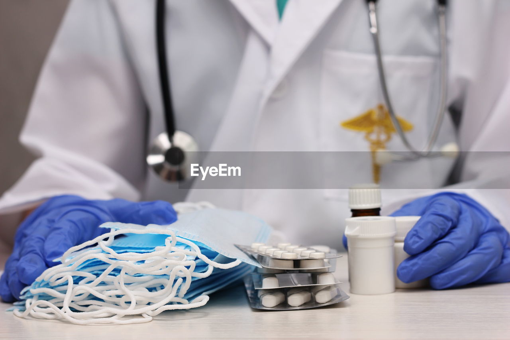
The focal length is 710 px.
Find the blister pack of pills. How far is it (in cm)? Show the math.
Pixel: (292, 276)
Edge pixels: (247, 276), (340, 283)
Size in the image = sqrt((340 - 247)^2 + (283 - 276)^2) = 93 px
Actual size ≈ 6.8 cm
Depth = focal length * actual size / size in the image = 710 * 6.8 / 93 = 51.9 cm
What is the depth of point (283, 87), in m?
0.851
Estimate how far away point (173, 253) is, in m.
0.511
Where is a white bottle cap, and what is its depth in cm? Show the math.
Pixel: (370, 226)
Edge pixels: (345, 227), (395, 226)
Size in the image = sqrt((395 - 345)^2 + (227 - 226)^2) = 50 px
Actual size ≈ 3.8 cm
Depth = focal length * actual size / size in the image = 710 * 3.8 / 50 = 54.0 cm
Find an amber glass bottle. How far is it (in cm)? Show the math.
Pixel: (364, 200)
Edge pixels: (356, 185), (373, 215)
Size in the image = sqrt((373 - 356)^2 + (215 - 185)^2) = 34 px
Actual size ≈ 2.8 cm
Depth = focal length * actual size / size in the image = 710 * 2.8 / 34 = 58.5 cm
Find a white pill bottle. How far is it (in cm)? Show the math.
Pixel: (371, 254)
Edge pixels: (369, 217), (373, 293)
Size in the image = sqrt((373 - 369)^2 + (293 - 217)^2) = 76 px
Actual size ≈ 5.9 cm
Depth = focal length * actual size / size in the image = 710 * 5.9 / 76 = 55.1 cm
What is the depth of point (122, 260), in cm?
51.2
